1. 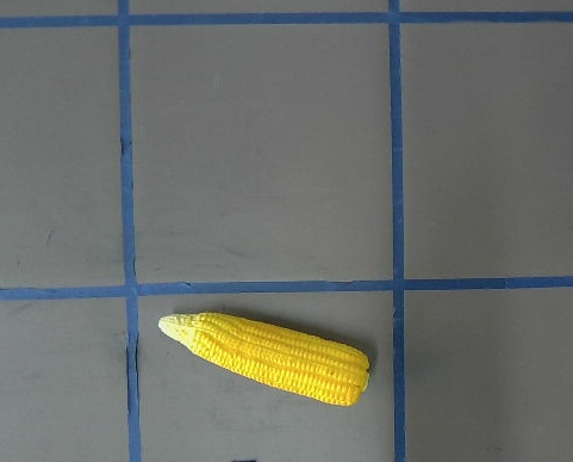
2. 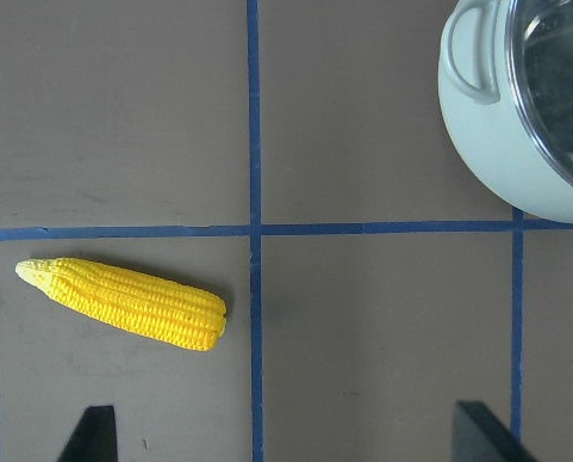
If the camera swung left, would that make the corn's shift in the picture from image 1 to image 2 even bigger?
no
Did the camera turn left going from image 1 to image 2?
no
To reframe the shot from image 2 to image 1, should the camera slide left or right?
left
